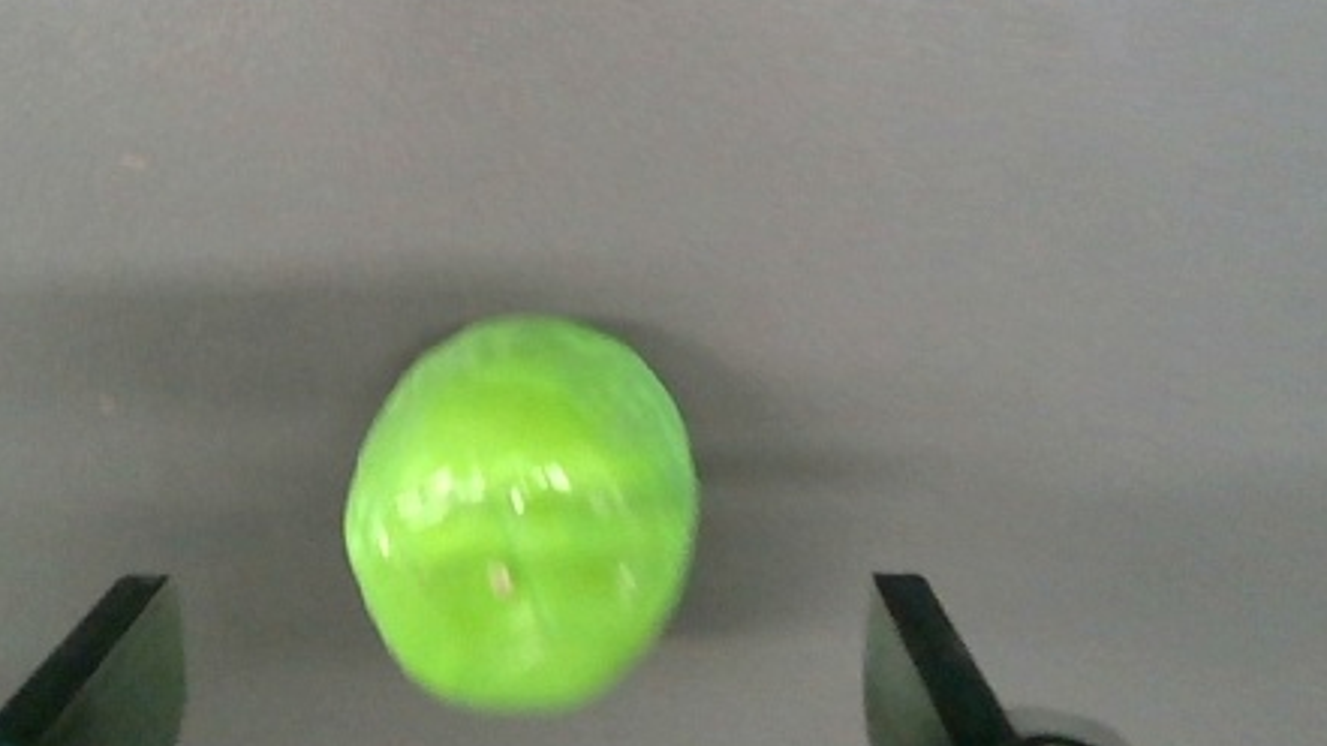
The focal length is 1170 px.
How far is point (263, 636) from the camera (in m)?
0.292
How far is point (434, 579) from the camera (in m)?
0.202
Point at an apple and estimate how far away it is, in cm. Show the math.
Pixel: (525, 515)
Opposite edges: (522, 317), (522, 711)
Apparent span = 711 - 317 = 394 px
Real span ≈ 7.4 cm
Depth = focal length * real span / apparent span = 1170 * 7.4 / 394 = 22.0 cm
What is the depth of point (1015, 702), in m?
0.277
